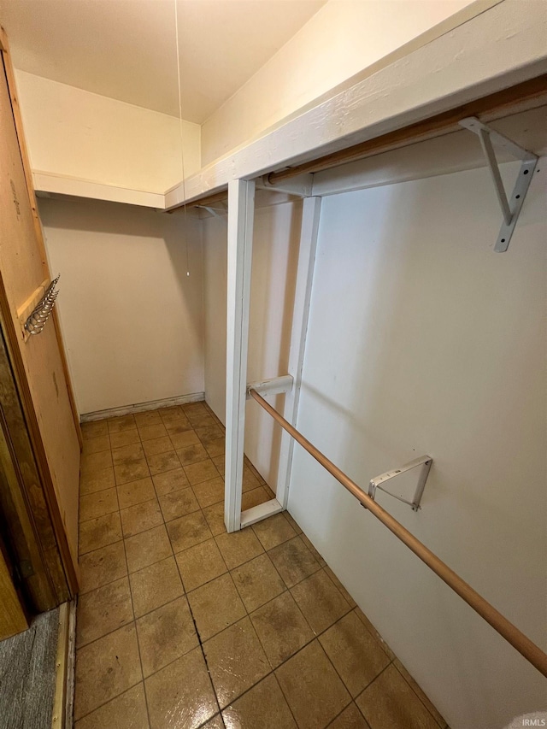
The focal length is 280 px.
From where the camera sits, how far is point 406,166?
0.90 m

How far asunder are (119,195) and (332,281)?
1.61m

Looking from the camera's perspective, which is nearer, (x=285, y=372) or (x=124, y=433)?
(x=285, y=372)

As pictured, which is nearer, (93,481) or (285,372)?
(285,372)

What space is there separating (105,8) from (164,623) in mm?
2682

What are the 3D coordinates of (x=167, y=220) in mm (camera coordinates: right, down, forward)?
(-914, -1233, 2430)

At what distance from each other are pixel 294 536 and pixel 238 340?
1.28 m

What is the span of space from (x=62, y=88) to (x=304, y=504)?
3.01m

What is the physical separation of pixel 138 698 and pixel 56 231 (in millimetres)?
2701

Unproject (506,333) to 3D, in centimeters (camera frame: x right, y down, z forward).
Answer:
(62, -8, 76)

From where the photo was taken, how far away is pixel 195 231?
2.57 meters

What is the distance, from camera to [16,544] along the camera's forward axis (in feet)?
3.70

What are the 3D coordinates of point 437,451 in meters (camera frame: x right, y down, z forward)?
(0.55, 0.29, 0.95)

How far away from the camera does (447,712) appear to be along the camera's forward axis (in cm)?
104

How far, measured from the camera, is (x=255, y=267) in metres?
1.84

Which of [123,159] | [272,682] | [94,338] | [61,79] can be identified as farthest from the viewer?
[94,338]

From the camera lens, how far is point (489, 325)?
792mm

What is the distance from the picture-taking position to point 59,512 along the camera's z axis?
118 cm

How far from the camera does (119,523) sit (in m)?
1.73

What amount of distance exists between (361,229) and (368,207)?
78 mm

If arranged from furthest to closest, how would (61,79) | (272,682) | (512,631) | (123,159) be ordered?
(123,159) → (61,79) → (272,682) → (512,631)

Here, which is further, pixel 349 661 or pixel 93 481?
pixel 93 481

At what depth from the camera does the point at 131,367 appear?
8.93ft
